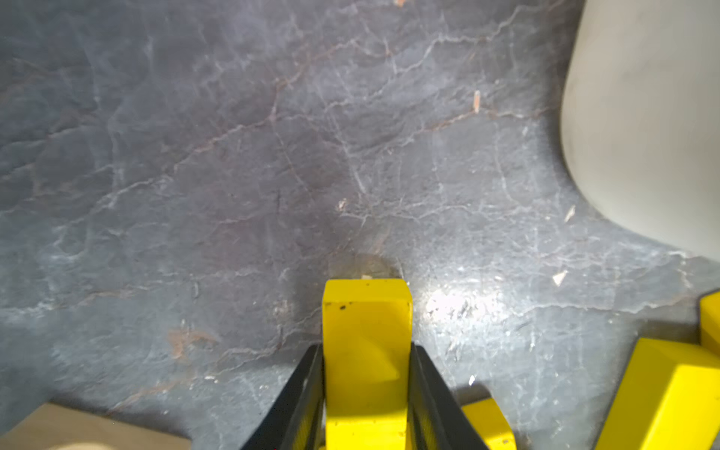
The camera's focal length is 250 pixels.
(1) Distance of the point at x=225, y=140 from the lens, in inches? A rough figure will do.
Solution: About 3 inches
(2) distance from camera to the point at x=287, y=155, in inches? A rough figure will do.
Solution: About 3 inches
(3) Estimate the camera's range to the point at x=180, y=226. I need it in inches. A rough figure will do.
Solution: About 3 inches
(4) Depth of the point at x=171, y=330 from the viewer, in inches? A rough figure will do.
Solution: About 4 inches
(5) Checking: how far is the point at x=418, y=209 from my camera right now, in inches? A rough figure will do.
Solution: About 4 inches
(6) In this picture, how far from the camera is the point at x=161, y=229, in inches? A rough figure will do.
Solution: About 3 inches
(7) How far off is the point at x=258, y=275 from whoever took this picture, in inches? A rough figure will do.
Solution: About 4 inches
